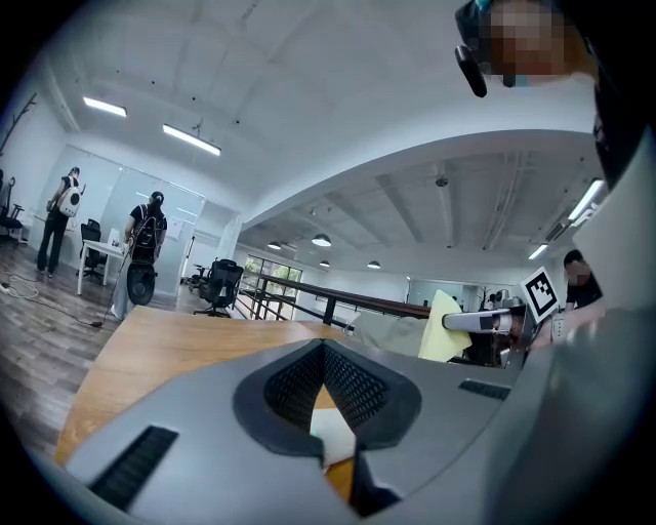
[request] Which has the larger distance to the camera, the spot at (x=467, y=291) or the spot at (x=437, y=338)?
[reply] Farther: the spot at (x=467, y=291)
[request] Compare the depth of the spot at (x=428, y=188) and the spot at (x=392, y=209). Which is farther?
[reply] I think the spot at (x=392, y=209).
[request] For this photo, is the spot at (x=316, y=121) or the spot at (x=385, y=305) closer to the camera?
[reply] The spot at (x=385, y=305) is nearer the lens.
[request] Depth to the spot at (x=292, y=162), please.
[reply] About 2.63 m.
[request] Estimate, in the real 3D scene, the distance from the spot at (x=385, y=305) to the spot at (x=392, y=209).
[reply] My estimate is 4.10 m.
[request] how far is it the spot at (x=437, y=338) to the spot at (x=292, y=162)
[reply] My estimate is 3.28 m.
